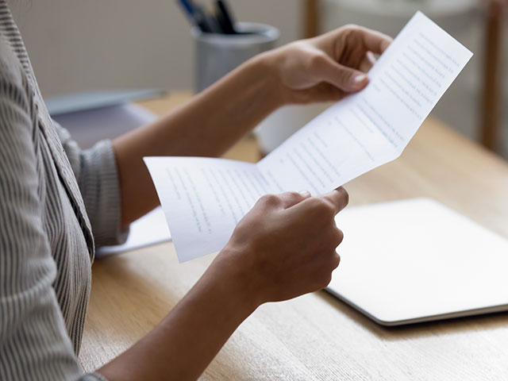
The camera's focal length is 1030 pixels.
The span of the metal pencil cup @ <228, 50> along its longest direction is 9.4 cm.
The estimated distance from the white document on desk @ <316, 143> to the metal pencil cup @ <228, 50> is 34.8 cm.
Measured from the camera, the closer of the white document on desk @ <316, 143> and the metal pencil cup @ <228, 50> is the white document on desk.
